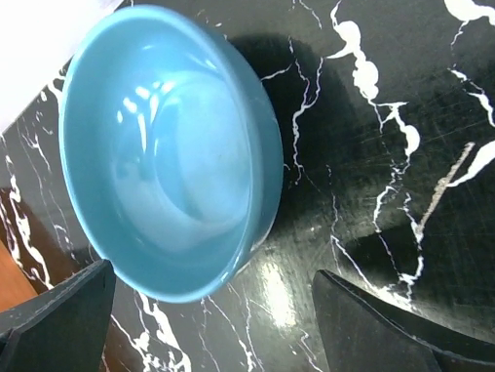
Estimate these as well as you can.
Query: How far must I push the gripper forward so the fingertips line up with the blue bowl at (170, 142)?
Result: around 0.074 metres
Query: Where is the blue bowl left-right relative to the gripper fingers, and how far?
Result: left: 0.020 metres
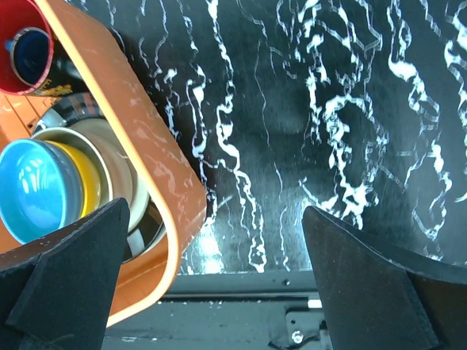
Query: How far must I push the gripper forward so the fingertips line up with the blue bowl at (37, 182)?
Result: around 0.135 metres
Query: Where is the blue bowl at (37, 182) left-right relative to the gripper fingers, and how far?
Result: left: 0.199 metres
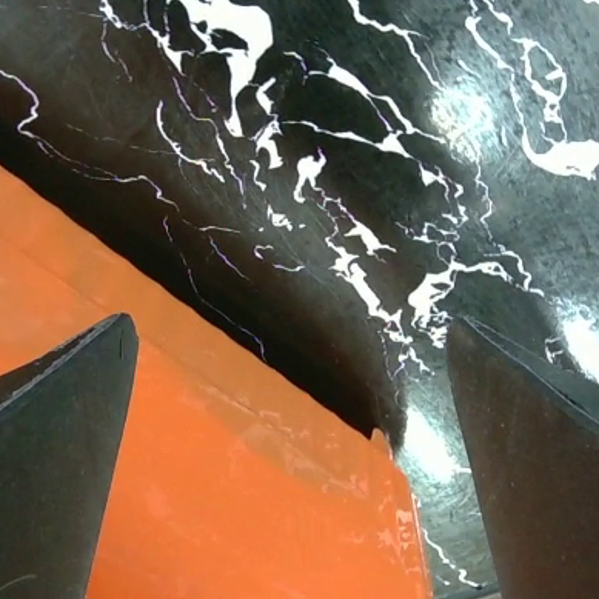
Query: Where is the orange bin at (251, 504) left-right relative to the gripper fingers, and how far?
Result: left: 0.011 metres
